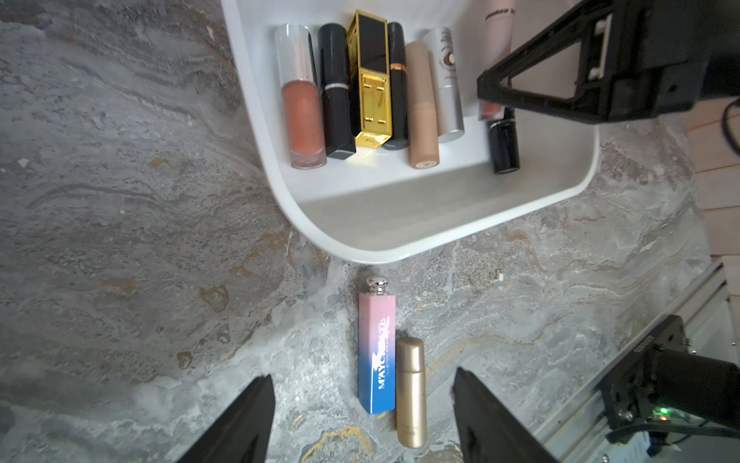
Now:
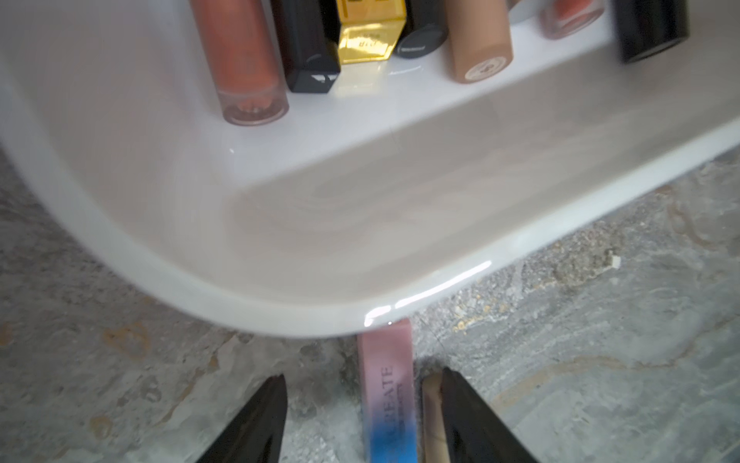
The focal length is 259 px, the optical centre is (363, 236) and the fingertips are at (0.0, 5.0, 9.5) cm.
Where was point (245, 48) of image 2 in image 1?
[313, 133]
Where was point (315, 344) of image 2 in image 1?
[333, 311]
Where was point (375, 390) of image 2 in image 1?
[374, 336]
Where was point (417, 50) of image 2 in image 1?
[393, 147]
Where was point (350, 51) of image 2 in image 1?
[361, 141]
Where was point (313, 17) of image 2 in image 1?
[347, 124]
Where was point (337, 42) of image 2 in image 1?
[356, 137]
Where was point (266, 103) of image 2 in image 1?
[314, 160]
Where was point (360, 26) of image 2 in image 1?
[370, 134]
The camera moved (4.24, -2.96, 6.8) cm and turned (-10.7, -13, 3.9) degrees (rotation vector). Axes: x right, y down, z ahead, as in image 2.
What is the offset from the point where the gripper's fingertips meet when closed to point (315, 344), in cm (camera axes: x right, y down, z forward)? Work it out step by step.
Same point in image 1: (333, 311)
Lens distortion: small
Corrected for the turn = (333, 311) rotated by (10.7, 13, -3.9) degrees = (396, 260)
Disparity in y = 260 - 344 = -84 px
Pixels from centre = 260 - 236 = 24 px
Depth = (focal length * move down - pixels from centre * move ahead) / disparity = (259 * (-2.96) - 24 * 6.8) / (-84) = (-766.64 - 163.2) / (-84) = -929.84 / (-84) = 11.1 cm
Right of the camera ≈ -2.0 cm
Down from the camera ≈ 4.3 cm
Offset = (right, down, depth) - fingertips = (-2.0, 4.3, 11.1) - (0.0, 5.0, 9.5) = (-2.0, -0.7, 1.6) cm
If I closed now, would that point be between the fingertips? no
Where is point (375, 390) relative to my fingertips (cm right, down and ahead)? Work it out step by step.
Same point in image 1: (374, 336)
Lens distortion: small
Corrected for the turn = (374, 336) rotated by (10.7, 13, -3.9) degrees = (438, 283)
Disparity in y = 283 - 390 = -107 px
Pixels from centre = 283 - 236 = 47 px
Depth = (focal length * move down - pixels from centre * move ahead) / disparity = (259 * (-2.96) - 47 * 6.8) / (-107) = (-766.64 - 319.6) / (-107) = -1086.24 / (-107) = 10.2 cm
Right of the camera ≈ 0.5 cm
Down from the camera ≈ 5.7 cm
Offset = (right, down, depth) - fingertips = (0.5, 5.7, 10.2) - (0.0, 5.0, 9.5) = (0.5, 0.7, 0.7) cm
If I closed now, would that point be between the fingertips? yes
